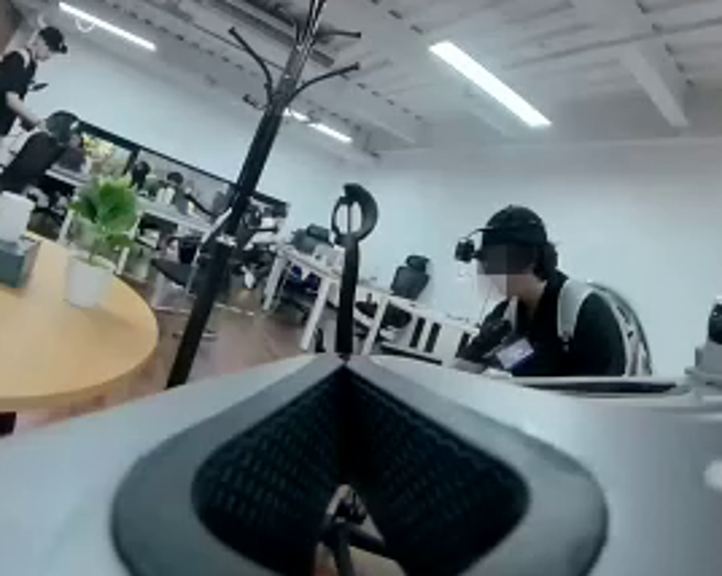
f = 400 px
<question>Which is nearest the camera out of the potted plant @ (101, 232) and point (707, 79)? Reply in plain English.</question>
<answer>Going with the potted plant @ (101, 232).</answer>
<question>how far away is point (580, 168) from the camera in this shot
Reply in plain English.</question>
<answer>Approximately 11.9 feet.</answer>
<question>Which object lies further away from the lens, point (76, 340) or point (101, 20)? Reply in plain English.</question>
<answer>Farther: point (101, 20)</answer>
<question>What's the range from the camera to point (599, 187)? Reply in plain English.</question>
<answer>Around 11.4 feet.</answer>
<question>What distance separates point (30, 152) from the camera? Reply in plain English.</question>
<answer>Around 6.8 feet.</answer>
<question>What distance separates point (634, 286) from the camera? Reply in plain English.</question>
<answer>10.4 feet from the camera.</answer>
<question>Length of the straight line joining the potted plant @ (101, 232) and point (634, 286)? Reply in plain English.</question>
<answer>About 12.2 feet apart.</answer>
